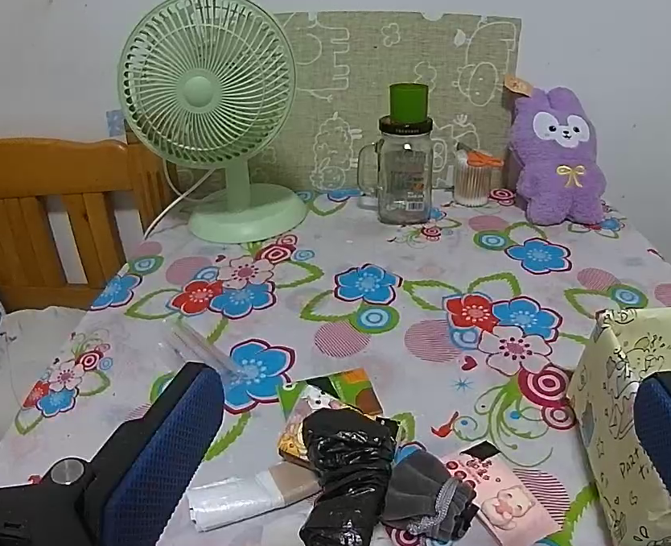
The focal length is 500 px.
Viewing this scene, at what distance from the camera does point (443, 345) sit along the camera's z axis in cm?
44.6

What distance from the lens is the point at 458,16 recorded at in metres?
0.65

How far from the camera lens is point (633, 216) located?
0.79 m

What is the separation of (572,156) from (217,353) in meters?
0.53

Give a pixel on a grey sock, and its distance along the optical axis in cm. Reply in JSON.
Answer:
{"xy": [430, 493], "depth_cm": 27.0}

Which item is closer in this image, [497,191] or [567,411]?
[567,411]

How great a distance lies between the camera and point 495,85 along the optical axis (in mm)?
699

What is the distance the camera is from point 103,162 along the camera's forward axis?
29.87 inches

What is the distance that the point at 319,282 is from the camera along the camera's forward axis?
21.82 inches

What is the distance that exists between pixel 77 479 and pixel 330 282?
480mm

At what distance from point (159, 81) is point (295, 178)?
1.074 ft

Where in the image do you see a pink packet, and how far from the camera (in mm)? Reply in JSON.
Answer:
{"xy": [507, 509], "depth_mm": 280}

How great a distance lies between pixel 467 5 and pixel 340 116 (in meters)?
0.26

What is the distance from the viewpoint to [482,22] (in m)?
0.65

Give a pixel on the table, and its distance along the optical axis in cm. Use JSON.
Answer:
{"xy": [390, 299], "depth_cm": 51.6}

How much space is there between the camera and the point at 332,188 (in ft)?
2.62

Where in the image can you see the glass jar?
[404, 179]

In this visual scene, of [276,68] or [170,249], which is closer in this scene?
[276,68]

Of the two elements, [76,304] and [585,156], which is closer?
[585,156]

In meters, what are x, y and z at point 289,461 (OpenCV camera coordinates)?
(-0.036, 0.130, 0.327)

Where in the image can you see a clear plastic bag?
(237, 501)

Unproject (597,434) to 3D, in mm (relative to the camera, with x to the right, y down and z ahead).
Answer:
(168, 112, 285)
